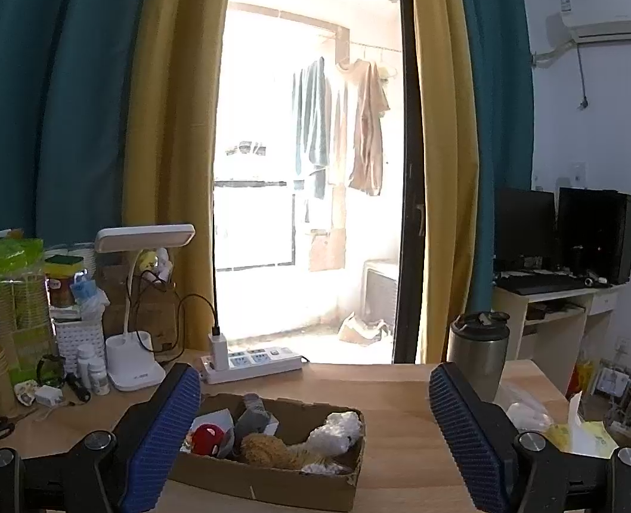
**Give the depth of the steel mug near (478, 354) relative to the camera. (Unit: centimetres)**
The depth is 44.2 cm.

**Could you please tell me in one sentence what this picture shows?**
Two dark gripper arms reach over a wooden desk holding a shallow cardboard box of small items, with a bright curtained doorway behind it.

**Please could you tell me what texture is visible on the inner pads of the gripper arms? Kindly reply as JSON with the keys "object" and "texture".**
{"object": "gripper pads", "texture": "ridged"}

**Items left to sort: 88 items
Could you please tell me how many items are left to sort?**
There are 88 items left to sort.

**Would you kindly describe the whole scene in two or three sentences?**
A wooden desk holds a shallow box of mixed items, a white lamp, a power strip and a metallic tumbler, with two gripper arms in the foreground. Behind it, yellow and teal curtains frame a bright doorway where clothes are hanging. On the right, dark monitors stand on a white desk beneath a wall-mounted unit.

